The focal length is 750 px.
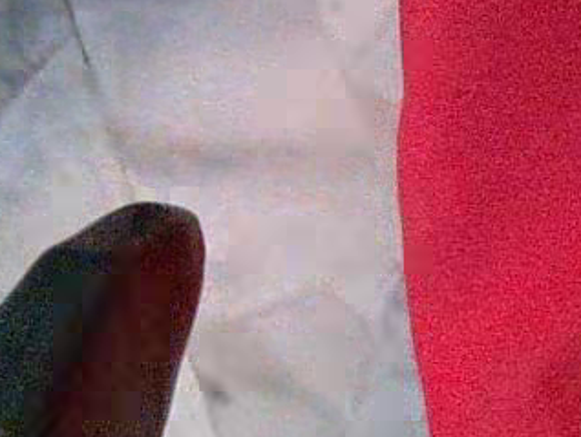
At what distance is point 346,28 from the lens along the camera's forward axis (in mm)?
757

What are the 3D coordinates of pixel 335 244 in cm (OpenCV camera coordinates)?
(4.6, 2.6, 76.3)

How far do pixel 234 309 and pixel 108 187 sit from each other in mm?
197

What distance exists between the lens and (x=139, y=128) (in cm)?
82.7

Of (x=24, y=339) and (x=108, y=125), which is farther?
(x=108, y=125)

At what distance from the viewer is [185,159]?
811 mm

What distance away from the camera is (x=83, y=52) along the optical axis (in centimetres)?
84.6

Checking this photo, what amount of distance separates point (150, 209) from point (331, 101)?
2.224ft

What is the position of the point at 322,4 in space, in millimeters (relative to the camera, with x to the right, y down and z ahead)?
(33, -225, 766)

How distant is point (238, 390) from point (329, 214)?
0.694ft

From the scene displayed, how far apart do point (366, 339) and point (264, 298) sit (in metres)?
0.116

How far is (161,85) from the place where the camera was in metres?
0.820

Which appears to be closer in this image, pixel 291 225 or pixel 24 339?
pixel 24 339

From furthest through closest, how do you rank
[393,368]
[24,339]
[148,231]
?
[393,368]
[148,231]
[24,339]

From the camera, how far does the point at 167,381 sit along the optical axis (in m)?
0.094

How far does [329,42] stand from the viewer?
76.3cm

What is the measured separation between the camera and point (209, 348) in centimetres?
80.6

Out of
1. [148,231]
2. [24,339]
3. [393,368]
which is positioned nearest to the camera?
[24,339]

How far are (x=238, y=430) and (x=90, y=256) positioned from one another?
757 millimetres

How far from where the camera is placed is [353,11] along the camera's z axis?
75.5 centimetres

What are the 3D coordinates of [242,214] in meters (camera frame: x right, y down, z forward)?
(-0.051, -0.004, 0.792)

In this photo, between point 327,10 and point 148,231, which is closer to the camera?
point 148,231

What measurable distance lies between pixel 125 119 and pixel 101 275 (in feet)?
2.569
